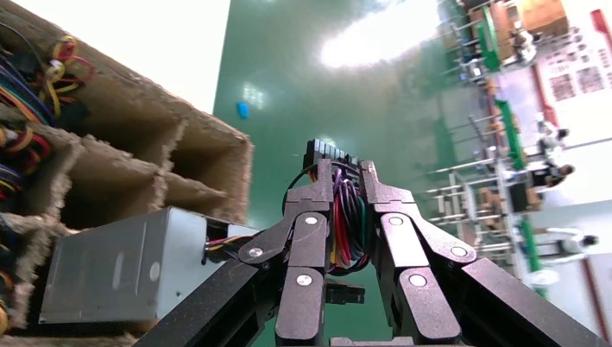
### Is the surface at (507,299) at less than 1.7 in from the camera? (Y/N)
N

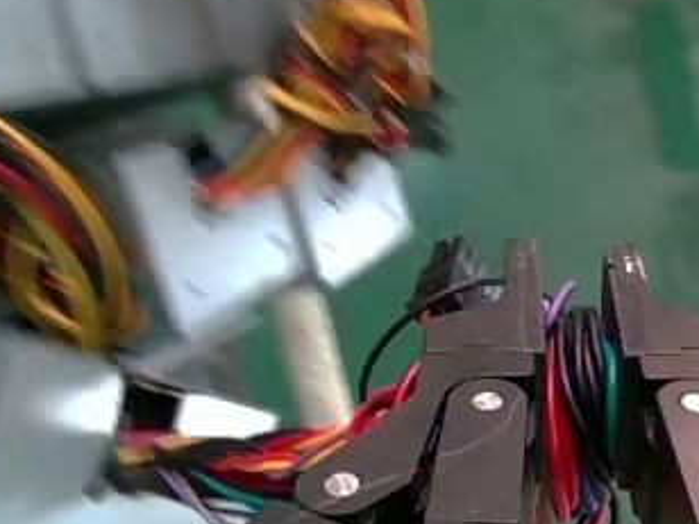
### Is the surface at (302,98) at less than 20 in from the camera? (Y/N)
Y

